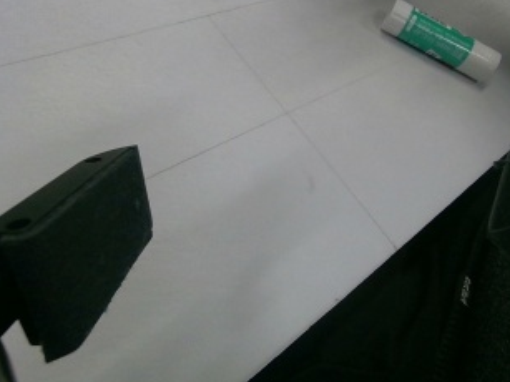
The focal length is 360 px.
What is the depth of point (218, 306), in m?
0.163
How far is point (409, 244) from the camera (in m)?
0.211
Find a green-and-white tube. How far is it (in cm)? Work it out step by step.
Position in the image: (409, 24)
Edge pixels: (390, 13), (493, 69)
Size in the image = sqrt((493 - 390)^2 + (69 - 13)^2) = 117 px
Real size ≈ 9.5 cm
Distance = focal length * real size / size in the image = 360 * 9.5 / 117 = 29.2 cm
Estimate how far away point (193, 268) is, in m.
0.168
